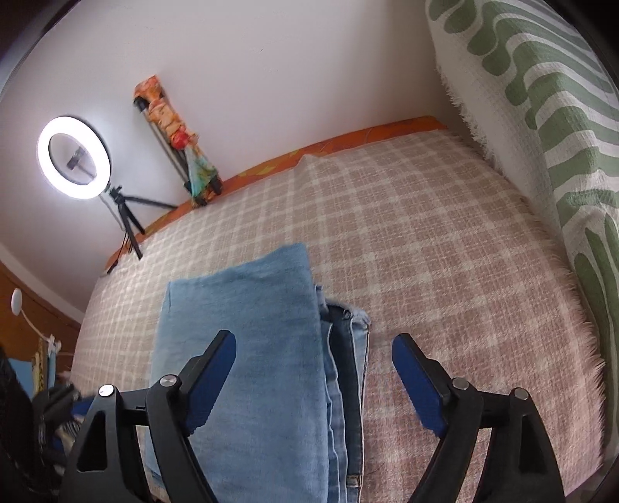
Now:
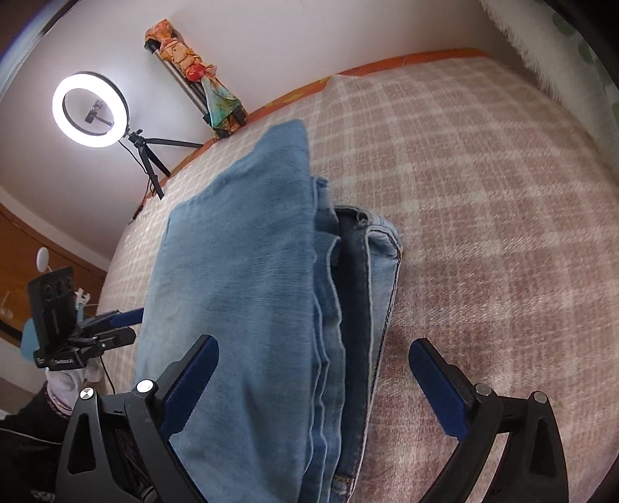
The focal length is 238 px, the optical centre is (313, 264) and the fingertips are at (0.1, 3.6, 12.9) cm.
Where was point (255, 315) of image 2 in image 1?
[279, 379]
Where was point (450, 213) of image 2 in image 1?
[403, 292]
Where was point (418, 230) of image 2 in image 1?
[380, 307]
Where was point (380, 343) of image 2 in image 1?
[362, 386]
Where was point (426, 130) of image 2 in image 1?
[386, 219]
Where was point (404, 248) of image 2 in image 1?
[371, 321]
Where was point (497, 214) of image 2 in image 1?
[438, 289]
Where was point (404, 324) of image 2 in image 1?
[376, 373]
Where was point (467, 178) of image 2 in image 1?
[416, 263]
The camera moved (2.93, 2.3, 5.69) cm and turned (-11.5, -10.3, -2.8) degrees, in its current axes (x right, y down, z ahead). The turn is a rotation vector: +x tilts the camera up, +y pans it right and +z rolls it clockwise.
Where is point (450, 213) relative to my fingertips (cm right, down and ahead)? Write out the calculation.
Same point in image 1: (403, 292)
Lens distortion: too large to triangulate
Estimated depth ≈ 12.9 cm
Right of the camera ≈ 8.6 cm
Down from the camera ≈ -3.2 cm
From the fingertips = (right, down, depth) - fingertips = (8.6, -3.2, 12.9) - (0.1, 3.6, 12.9) = (8.5, -6.8, 0.0) cm
Between the fingers? no
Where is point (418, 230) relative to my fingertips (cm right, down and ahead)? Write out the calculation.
Same point in image 1: (380, 307)
Lens distortion: too large to triangulate
Estimated depth ≈ 13.5 cm
Right of the camera ≈ 6.5 cm
Down from the camera ≈ -2.1 cm
From the fingertips = (right, down, depth) - fingertips = (6.5, -2.1, 13.5) - (0.1, 3.6, 12.9) = (6.4, -5.7, 0.6) cm
Between the fingers? no
